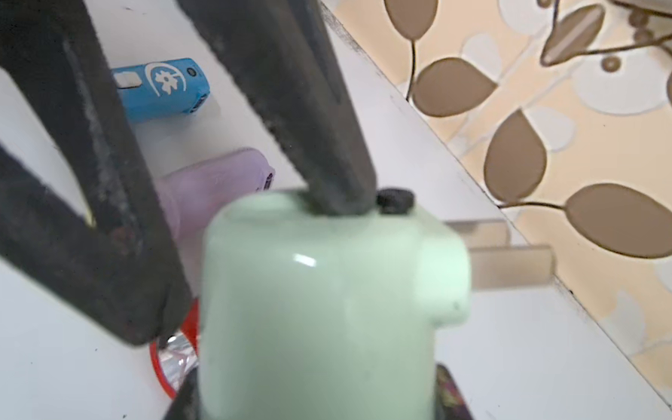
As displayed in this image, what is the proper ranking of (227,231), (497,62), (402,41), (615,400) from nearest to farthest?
(227,231) < (615,400) < (497,62) < (402,41)

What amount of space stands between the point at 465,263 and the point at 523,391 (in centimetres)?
40.5

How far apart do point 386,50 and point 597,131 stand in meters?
0.25

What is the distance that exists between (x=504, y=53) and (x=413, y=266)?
1.736 feet

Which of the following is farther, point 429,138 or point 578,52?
point 429,138

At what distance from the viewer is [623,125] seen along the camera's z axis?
0.51 metres

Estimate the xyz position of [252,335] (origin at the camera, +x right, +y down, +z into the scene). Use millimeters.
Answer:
(-11, 15, 73)

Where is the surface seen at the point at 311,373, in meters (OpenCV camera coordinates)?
(-0.003, 0.019, 0.072)

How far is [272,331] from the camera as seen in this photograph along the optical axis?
7.2 centimetres

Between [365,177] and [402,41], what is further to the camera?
[402,41]

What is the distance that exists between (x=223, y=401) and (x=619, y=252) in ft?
1.90

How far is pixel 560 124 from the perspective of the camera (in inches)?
21.38

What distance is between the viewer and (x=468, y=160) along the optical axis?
0.61 metres

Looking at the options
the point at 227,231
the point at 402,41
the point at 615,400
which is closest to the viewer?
the point at 227,231

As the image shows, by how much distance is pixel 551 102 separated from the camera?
539 mm

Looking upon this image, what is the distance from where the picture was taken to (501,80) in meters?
0.56

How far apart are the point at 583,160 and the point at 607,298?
0.472 ft

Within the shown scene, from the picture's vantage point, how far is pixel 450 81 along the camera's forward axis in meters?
0.59

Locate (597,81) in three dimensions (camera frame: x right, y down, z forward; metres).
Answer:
(0.265, -0.124, 0.509)

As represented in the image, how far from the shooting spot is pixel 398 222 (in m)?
0.08

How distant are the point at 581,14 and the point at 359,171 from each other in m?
0.51

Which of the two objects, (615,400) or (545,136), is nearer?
(615,400)

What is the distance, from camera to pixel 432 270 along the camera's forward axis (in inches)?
3.02
